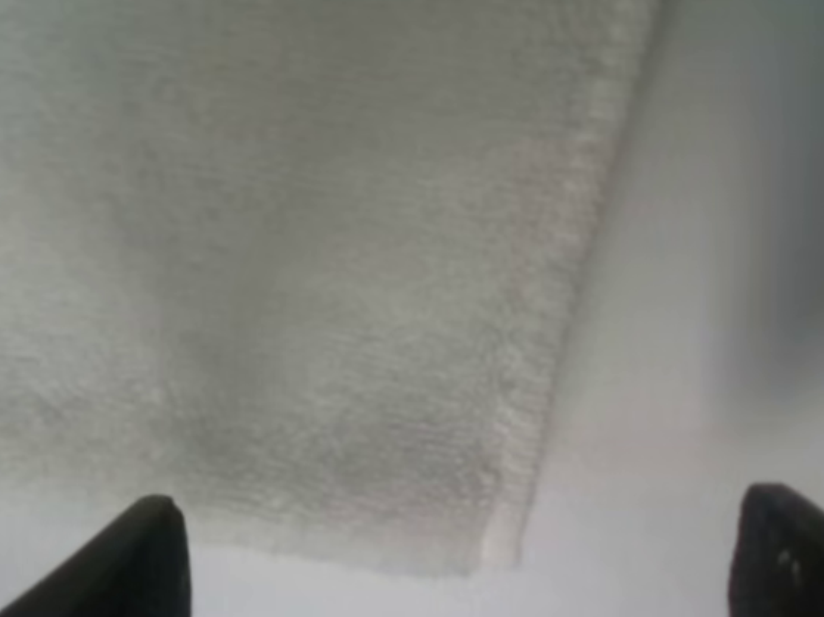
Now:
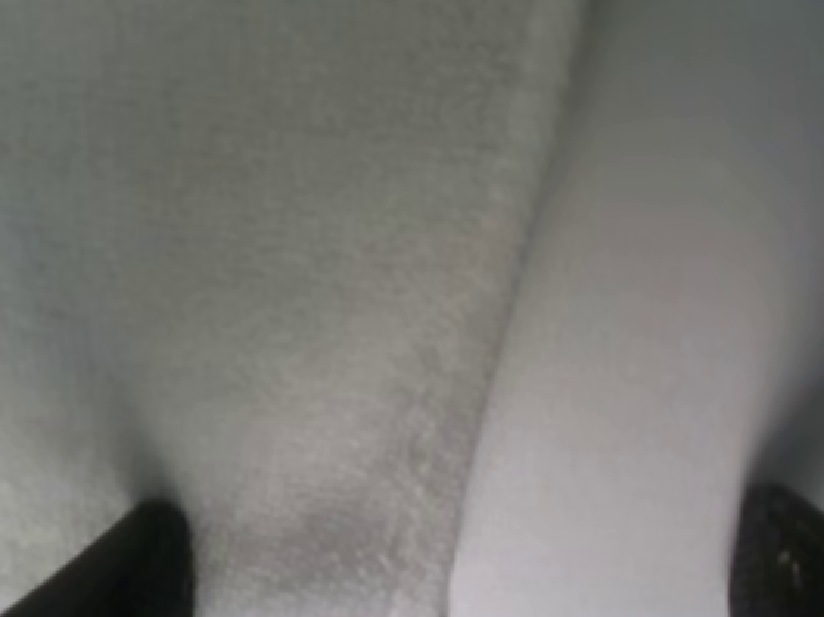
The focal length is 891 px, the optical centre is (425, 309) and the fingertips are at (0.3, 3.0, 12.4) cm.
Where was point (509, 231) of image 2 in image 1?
[588, 192]
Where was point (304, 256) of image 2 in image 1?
[415, 210]
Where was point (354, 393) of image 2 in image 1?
[447, 329]
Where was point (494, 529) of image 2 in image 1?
[580, 443]
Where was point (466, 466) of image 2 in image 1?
[554, 387]
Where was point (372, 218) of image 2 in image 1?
[473, 181]
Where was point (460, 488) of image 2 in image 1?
[550, 405]
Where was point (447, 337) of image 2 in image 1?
[532, 282]
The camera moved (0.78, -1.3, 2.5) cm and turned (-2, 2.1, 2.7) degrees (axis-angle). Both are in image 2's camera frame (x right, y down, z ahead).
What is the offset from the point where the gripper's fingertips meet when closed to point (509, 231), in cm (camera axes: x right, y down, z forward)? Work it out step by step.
Match in image 1: (588, 192)
Lens distortion: small
With the camera's turn undone = (588, 192) rotated by (2, -2.1, -2.7) degrees = (549, 154)
Disparity in y = 154 - 231 = -77 px
Pixels from centre = 154 - 309 = -155 px
Depth = (focal length · move down - pixels from centre · move ahead) / disparity = (891 · (-1.3) - (-155) · 2.5) / (-77) = (-1158.3 - (-387.5)) / (-77) = -770.8 / (-77) = 10.0 cm
Right of the camera = (x - centre x) · depth / focal length = (509 - 425) · 10.0 / 891 = 0.9 cm
Down from the camera = (y - centre y) · depth / focal length = (231 - 309) · 10.0 / 891 = -0.9 cm
From the fingertips = (right, down, depth) - fingertips = (0.9, -0.9, 10.0) - (0.3, 3.0, 12.4) = (0.6, -3.9, -2.4) cm
Between the fingers? no
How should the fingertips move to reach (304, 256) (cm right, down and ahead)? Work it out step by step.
Match in image 1: (415, 210)
Lens distortion: small
With the camera's turn undone = (415, 210) rotated by (2, -2.1, -2.7) degrees = (377, 180)
Disparity in y = 180 - 256 = -76 px
Pixels from centre = 180 - 309 = -129 px
Depth = (focal length · move down - pixels from centre · move ahead) / disparity = (891 · (-1.3) - (-129) · 2.5) / (-76) = (-1158.3 - (-322.5)) / (-76) = -835.8 / (-76) = 11.0 cm
Right of the camera = (x - centre x) · depth / focal length = (304 - 425) · 11.0 / 891 = -1.5 cm
Down from the camera = (y - centre y) · depth / focal length = (256 - 309) · 11.0 / 891 = -0.7 cm
From the fingertips = (right, down, depth) - fingertips = (-1.5, -0.7, 11.0) - (0.3, 3.0, 12.4) = (-1.8, -3.7, -1.4) cm
Between the fingers? no
